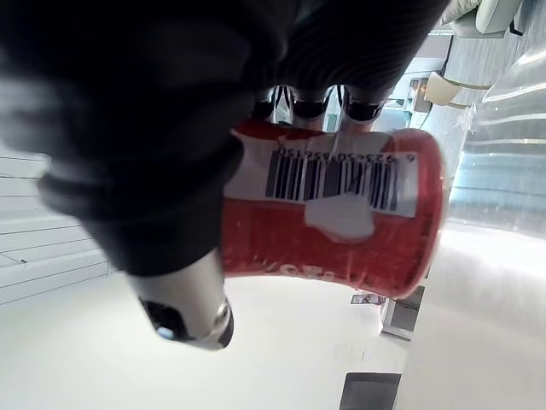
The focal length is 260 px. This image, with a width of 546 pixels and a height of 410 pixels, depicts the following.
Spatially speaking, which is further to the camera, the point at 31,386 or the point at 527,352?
the point at 31,386

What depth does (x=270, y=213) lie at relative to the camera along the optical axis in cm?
9.3

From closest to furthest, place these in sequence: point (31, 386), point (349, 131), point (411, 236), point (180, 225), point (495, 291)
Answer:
1. point (180, 225)
2. point (411, 236)
3. point (349, 131)
4. point (495, 291)
5. point (31, 386)

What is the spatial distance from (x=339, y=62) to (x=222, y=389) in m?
1.486

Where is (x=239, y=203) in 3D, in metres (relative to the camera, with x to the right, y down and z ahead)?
(-0.010, -0.004, 0.094)

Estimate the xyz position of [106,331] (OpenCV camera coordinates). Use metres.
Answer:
(-0.937, 0.684, 1.527)

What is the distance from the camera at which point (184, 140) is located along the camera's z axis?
49 mm

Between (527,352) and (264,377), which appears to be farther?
(264,377)

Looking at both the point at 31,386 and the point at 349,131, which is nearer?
the point at 349,131

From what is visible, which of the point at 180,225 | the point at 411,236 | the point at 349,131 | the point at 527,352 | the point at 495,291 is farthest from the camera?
the point at 495,291

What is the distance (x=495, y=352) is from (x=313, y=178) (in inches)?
10.98

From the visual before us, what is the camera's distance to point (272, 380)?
131.5cm

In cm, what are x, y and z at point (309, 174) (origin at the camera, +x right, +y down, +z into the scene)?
(1.6, -1.5, 9.4)

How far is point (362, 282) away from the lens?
0.096 m

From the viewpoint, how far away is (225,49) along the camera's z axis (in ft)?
0.156

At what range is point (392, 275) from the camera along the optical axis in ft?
0.305

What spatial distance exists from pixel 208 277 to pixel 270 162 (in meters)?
0.047

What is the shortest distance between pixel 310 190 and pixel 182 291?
5.4 centimetres

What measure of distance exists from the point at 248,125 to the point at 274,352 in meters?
1.608

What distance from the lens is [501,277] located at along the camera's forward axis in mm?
272

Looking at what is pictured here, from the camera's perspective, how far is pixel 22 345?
1383 mm

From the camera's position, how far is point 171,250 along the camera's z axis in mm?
60

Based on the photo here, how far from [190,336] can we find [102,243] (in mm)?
38
